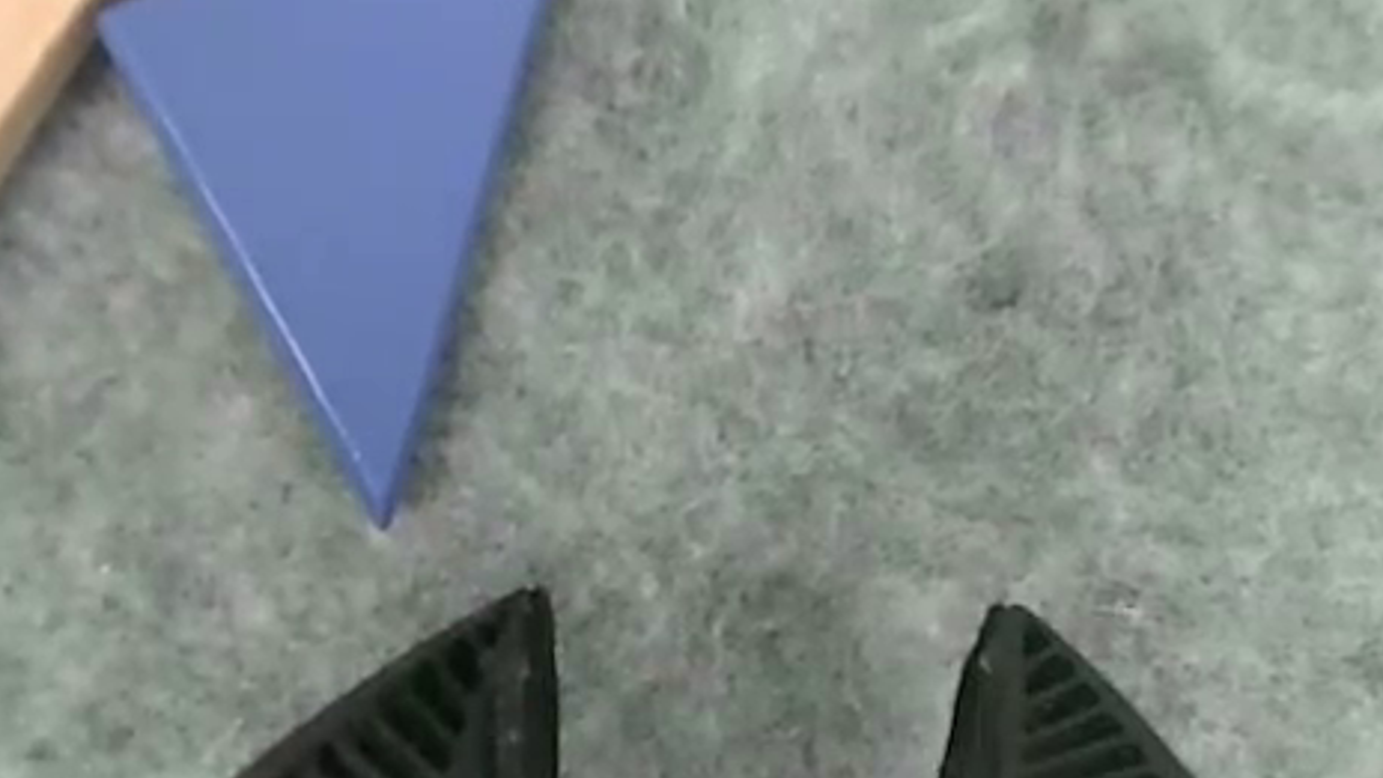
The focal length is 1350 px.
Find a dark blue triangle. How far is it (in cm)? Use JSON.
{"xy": [326, 81], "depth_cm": 11.3}
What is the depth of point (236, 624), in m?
0.12
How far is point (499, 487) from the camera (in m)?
0.13
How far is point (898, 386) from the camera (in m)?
0.14
